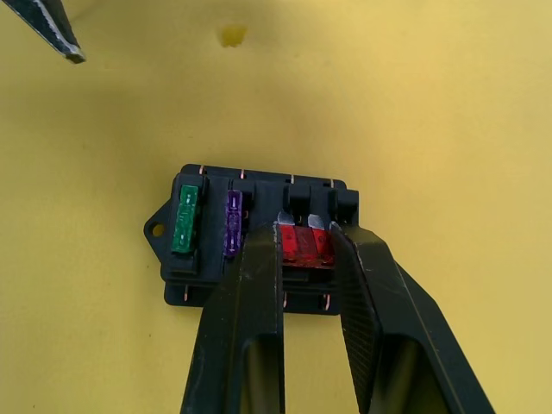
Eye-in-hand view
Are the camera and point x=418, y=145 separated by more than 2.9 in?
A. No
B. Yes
B
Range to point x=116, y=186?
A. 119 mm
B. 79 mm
A
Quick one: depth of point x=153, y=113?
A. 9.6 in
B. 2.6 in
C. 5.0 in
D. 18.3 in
C
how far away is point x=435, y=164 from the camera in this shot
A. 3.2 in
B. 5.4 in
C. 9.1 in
B
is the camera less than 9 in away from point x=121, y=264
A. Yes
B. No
A
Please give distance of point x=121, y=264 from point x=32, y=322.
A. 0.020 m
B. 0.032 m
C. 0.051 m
B
